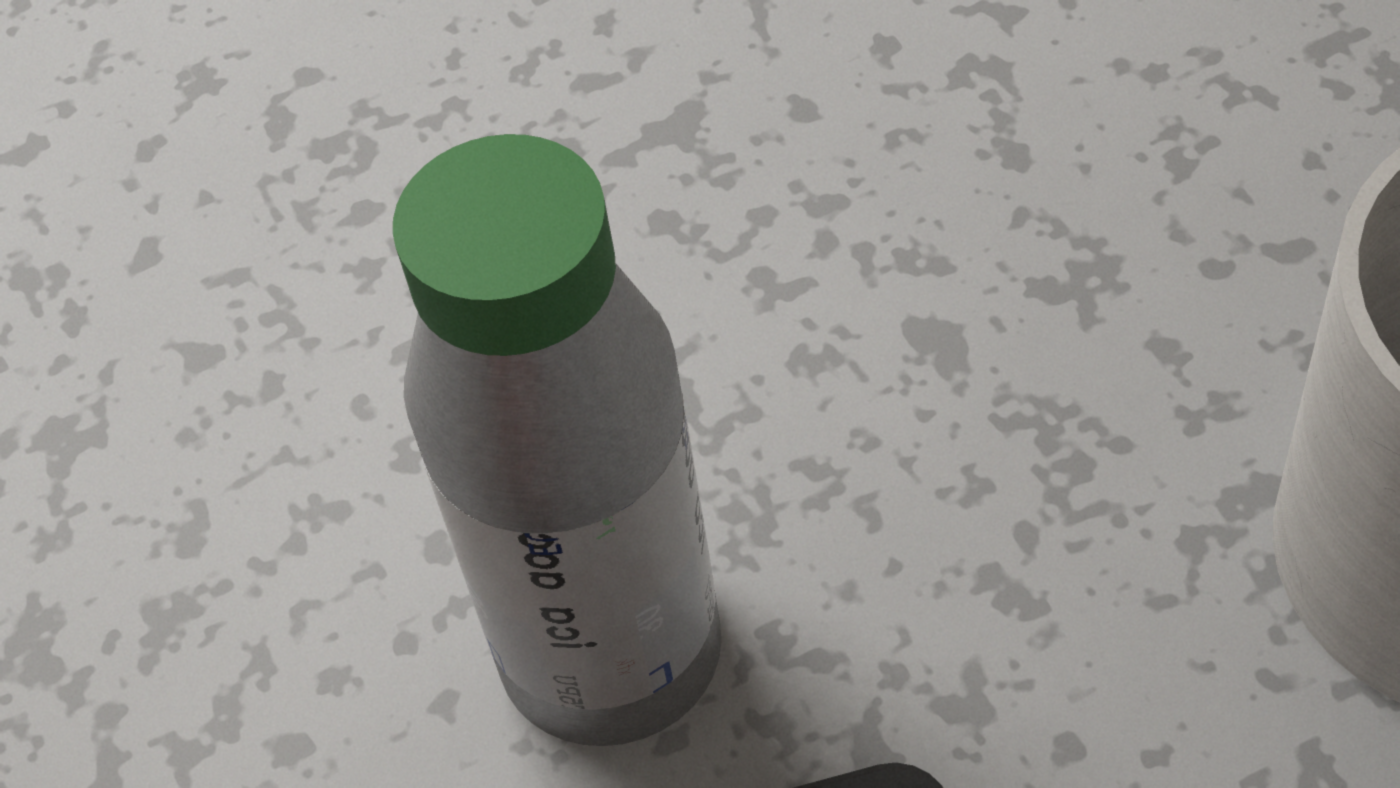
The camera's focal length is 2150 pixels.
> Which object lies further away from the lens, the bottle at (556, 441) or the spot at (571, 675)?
spot at (571, 675)
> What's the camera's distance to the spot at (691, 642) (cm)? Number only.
37.9
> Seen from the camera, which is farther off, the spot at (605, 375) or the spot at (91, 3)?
spot at (91, 3)
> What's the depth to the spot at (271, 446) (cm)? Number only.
43.7
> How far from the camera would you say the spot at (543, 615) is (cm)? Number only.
35.2
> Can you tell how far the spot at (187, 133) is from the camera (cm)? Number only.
48.8
